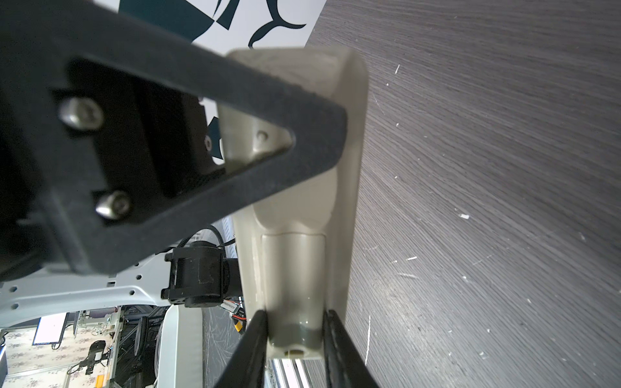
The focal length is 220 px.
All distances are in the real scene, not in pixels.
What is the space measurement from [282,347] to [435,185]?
19.4cm

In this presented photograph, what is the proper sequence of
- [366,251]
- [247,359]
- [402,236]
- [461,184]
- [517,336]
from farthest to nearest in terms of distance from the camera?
[366,251]
[402,236]
[461,184]
[517,336]
[247,359]

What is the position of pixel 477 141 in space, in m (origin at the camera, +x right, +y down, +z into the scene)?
(0.157, -0.044, 0.188)

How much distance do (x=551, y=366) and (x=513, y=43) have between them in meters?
0.224

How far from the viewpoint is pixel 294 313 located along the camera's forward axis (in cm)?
8.5

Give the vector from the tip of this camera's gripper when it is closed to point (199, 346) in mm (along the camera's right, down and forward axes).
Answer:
(-239, 301, 447)

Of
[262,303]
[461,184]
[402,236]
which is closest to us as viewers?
[262,303]

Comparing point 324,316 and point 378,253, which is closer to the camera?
point 324,316

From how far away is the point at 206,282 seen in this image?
1.038ft

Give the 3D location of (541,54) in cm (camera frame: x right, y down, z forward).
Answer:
(18.8, -10.2, 16.6)

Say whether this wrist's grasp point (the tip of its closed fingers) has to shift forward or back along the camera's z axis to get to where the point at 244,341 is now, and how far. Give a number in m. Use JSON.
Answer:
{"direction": "back", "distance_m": 0.021}

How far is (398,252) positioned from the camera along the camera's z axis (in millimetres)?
222

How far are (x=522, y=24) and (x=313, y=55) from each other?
0.234 meters

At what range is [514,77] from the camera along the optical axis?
0.176 meters

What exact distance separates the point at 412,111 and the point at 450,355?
0.218 metres

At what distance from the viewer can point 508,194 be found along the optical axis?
0.167m

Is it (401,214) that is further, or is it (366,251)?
(366,251)

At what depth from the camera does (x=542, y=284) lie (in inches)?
5.75

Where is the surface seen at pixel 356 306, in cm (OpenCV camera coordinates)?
(6.9, 11.8, 25.0)

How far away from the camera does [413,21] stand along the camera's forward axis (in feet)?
0.843

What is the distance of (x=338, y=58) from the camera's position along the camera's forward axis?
0.063m

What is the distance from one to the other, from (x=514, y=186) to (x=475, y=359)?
12.7 cm

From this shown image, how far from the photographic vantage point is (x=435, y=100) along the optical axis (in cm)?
22.1

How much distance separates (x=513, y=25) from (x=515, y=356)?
9.53 inches

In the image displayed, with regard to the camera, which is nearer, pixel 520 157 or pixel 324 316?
pixel 324 316

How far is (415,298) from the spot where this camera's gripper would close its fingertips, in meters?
0.162

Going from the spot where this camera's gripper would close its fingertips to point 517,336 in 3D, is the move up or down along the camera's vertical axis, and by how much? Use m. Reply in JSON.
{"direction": "down", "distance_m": 0.041}
